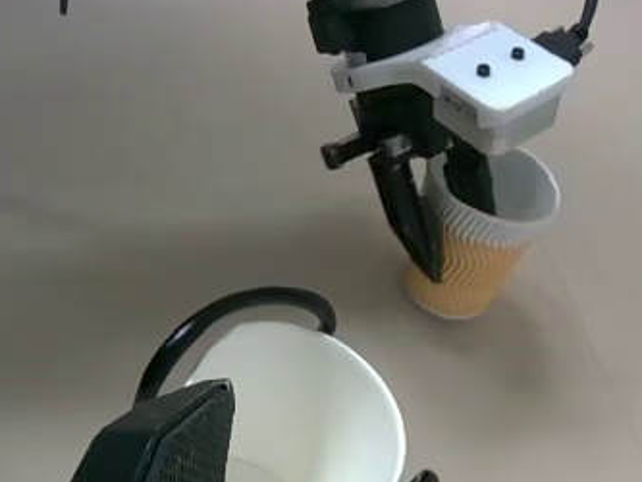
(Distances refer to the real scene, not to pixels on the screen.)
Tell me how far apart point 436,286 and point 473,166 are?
80 millimetres

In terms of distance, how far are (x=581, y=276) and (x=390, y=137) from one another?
0.752 ft

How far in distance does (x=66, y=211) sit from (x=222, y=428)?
328 millimetres

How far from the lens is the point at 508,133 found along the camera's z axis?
0.34 meters

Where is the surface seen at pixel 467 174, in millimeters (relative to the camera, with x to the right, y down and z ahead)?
(75, -33, 386)

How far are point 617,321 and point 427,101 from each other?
24.7cm

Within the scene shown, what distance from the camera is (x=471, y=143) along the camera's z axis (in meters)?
0.35

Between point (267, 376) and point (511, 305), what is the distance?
0.25 metres

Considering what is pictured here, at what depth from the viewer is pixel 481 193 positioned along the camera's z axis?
39.2 cm

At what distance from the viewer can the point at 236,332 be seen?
0.875 feet

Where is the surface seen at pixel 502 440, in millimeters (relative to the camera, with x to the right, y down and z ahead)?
(100, 110, 406)

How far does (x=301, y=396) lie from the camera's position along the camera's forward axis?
0.909ft

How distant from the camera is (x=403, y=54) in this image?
1.156 ft

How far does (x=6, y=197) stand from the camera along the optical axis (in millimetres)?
398

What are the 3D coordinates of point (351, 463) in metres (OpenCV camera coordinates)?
(0.011, 0.079, 0.264)

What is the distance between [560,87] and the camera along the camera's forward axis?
0.34 metres

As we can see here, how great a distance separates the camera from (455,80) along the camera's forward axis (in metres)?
0.34

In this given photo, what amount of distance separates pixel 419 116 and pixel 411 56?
0.03m
